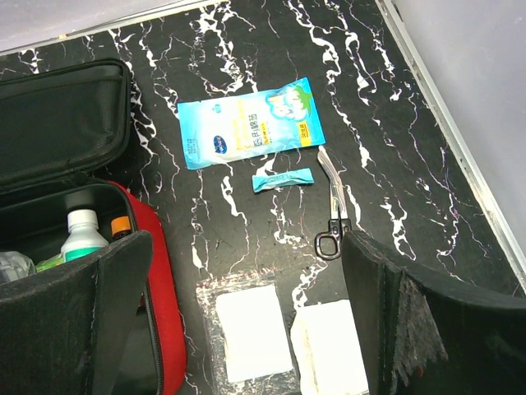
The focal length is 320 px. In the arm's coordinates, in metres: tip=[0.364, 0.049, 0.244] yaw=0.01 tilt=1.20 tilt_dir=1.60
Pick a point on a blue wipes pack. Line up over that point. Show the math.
Blue wipes pack: at (251, 123)
Spot straight below the gripper: (263, 278)
Gap right in the picture ≈ -0.012 m
Gap up in the picture ≈ 0.187 m
Picture right, in the arm's axes = (cos(yaw), sin(yaw)) = (cos(0.01), sin(0.01)) = (1.000, 0.010)
Picture up, in the arm's axes = (-sin(yaw), cos(yaw)) = (-0.010, 1.000)
Move = gap right · picture right + gap up · picture up = -0.012 · (1.000, 0.010) + 0.187 · (-0.010, 1.000) = (-0.014, 0.187) m
New position = tip + move = (0.364, 0.049) + (-0.014, 0.187) = (0.350, 0.236) m
Length of the move = √((-0.014)² + 0.187²) = 0.188 m
Lined up before the move (within 0.02 m)? 0.188 ≥ 0.02, so no
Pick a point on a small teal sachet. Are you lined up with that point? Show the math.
Small teal sachet: at (283, 178)
Spot straight below the gripper: (263, 278)
Gap right in the picture ≈ 0.027 m
Gap up in the picture ≈ 0.117 m
Picture right, in the arm's axes = (cos(yaw), sin(yaw)) = (cos(0.01), sin(0.01)) = (1.000, 0.010)
Picture up, in the arm's axes = (-sin(yaw), cos(yaw)) = (-0.010, 1.000)
Move = gap right · picture right + gap up · picture up = 0.027 · (1.000, 0.010) + 0.117 · (-0.010, 1.000) = (0.026, 0.117) m
New position = tip + move = (0.364, 0.049) + (0.026, 0.117) = (0.390, 0.166) m
Length of the move = √(0.026² + 0.117²) = 0.120 m
Lined up (within 0.02 m)? 0.120 ≥ 0.02, so no
